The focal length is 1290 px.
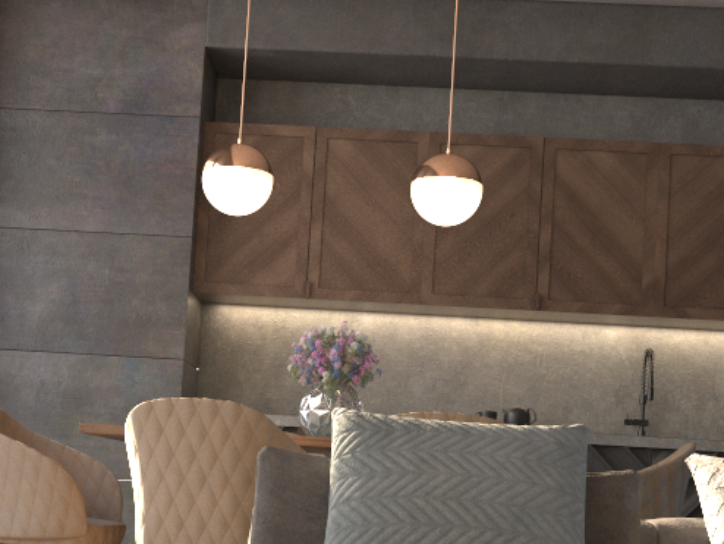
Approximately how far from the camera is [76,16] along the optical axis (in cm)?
654

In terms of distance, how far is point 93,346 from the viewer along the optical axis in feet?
20.5

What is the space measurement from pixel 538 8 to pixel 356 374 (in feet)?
9.43

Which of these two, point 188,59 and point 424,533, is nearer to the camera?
point 424,533

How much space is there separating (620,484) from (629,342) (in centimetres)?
422

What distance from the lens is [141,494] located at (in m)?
3.48

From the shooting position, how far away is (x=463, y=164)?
14.1 ft

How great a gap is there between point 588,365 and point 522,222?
2.77 ft

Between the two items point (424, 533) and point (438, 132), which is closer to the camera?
point (424, 533)

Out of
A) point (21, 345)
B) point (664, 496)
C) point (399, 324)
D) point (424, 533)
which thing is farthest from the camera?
point (399, 324)

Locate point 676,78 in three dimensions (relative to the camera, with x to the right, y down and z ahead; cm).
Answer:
(156, -95, 662)

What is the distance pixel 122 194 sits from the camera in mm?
6390

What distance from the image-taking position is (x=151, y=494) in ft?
11.3

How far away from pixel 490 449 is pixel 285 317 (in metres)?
4.31

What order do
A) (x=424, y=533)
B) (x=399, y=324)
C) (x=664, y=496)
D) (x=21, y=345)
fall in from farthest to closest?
(x=399, y=324), (x=21, y=345), (x=664, y=496), (x=424, y=533)

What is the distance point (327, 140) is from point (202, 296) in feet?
3.30

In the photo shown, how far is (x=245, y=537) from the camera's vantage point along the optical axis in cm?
341

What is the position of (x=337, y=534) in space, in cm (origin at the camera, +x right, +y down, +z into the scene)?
(-5, 49, 239)

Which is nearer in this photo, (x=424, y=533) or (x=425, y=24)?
(x=424, y=533)

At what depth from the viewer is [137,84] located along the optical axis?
6483mm

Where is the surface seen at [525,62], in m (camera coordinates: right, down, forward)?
(0.79, -1.01, 6.50)

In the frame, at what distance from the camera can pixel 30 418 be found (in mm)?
6203

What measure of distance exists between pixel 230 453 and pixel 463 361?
11.2 feet
